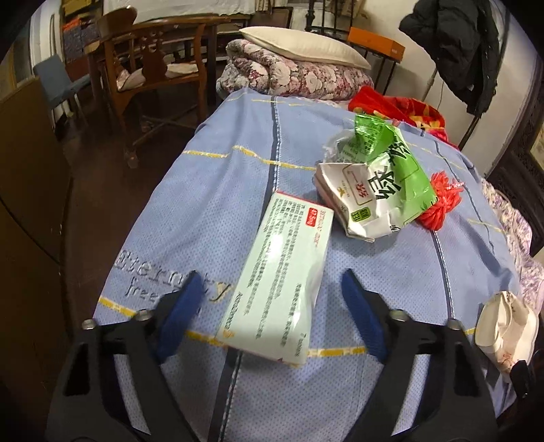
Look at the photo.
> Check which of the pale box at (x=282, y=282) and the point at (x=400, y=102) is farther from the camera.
the point at (x=400, y=102)
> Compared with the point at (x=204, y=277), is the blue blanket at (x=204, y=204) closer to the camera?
no
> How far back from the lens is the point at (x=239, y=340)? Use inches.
3.4in
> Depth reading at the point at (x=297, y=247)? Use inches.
4.7in
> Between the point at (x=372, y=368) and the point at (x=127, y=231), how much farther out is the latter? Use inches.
23.1in
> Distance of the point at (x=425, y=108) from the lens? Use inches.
26.9in
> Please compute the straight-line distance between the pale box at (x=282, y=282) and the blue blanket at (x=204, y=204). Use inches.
3.5in
